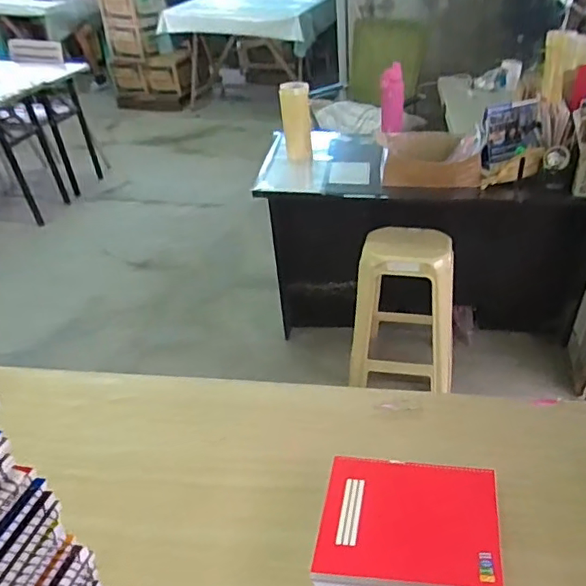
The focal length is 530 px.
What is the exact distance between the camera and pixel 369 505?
73.1cm

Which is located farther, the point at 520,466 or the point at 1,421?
the point at 1,421

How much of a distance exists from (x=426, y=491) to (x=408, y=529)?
7.1 cm

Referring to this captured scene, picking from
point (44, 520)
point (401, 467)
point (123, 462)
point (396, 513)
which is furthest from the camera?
point (123, 462)

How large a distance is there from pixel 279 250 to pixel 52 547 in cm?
244.5

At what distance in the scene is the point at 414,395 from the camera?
100.1 cm

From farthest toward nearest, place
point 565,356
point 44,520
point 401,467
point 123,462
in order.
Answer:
point 565,356 → point 123,462 → point 401,467 → point 44,520

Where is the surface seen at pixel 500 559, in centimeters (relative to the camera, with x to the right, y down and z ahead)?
(27.8, 35.8, 63.3)

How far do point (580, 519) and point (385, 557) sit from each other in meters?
0.346

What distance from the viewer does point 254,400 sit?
982 millimetres

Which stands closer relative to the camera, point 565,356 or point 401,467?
point 401,467

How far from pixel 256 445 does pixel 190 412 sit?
0.460ft

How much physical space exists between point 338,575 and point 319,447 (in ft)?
0.936

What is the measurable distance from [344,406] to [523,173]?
170.3 cm

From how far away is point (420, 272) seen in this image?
2.147 metres

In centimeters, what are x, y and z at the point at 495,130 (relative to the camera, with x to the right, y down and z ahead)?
(89.4, -69.1, 236.9)

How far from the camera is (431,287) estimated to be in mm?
2144

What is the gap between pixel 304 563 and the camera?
0.698 meters

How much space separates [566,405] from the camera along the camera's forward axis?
921 millimetres

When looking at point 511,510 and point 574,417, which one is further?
point 574,417

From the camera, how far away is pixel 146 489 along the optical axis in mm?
849

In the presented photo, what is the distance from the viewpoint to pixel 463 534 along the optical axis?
0.674 m

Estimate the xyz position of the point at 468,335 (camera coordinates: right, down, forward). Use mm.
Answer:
(955, 233, 2771)
